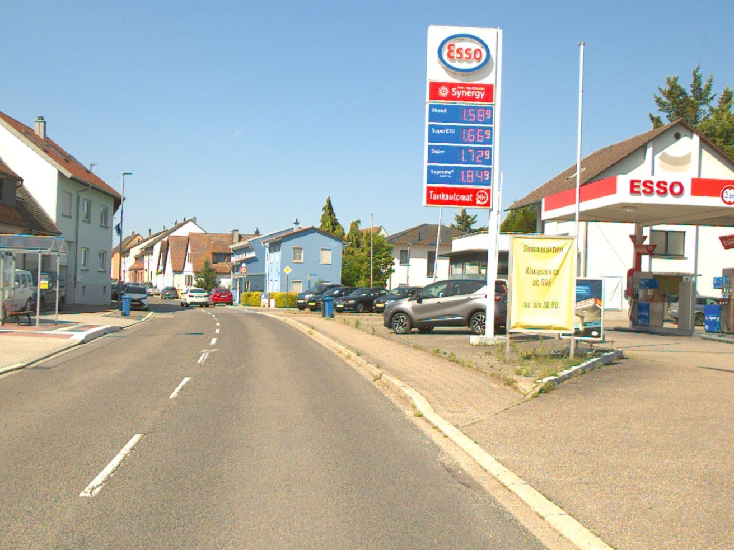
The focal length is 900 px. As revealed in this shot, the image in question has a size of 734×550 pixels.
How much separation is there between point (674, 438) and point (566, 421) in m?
1.48

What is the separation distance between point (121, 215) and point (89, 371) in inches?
1730

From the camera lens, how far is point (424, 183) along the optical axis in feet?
71.3

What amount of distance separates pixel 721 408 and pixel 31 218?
4045cm

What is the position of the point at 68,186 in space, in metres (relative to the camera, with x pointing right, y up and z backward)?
(-17.19, 4.88, -51.08)

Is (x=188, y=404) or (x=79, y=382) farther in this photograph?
(x=79, y=382)

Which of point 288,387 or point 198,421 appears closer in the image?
point 198,421

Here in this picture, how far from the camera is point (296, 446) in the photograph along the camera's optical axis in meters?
8.67

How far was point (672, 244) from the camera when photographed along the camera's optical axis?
162ft

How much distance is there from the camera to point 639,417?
10775 millimetres

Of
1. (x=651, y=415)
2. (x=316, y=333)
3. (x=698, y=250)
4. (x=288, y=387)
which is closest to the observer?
(x=651, y=415)

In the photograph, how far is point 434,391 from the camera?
41.0 feet

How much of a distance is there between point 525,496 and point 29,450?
4511 mm

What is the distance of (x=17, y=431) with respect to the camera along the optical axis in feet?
29.7

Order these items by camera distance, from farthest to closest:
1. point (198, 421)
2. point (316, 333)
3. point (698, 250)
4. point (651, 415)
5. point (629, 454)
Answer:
1. point (698, 250)
2. point (316, 333)
3. point (651, 415)
4. point (198, 421)
5. point (629, 454)

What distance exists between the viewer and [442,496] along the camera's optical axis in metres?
6.78

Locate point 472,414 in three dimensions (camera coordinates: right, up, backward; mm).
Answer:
(1263, -1598, -10903)

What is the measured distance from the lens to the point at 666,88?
6720cm

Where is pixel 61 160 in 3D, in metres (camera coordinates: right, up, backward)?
(-18.06, 6.43, -52.52)

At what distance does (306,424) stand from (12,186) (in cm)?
3801

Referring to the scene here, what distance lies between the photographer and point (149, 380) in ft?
47.4

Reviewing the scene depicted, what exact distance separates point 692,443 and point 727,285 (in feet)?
71.9

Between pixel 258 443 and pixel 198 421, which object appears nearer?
pixel 258 443
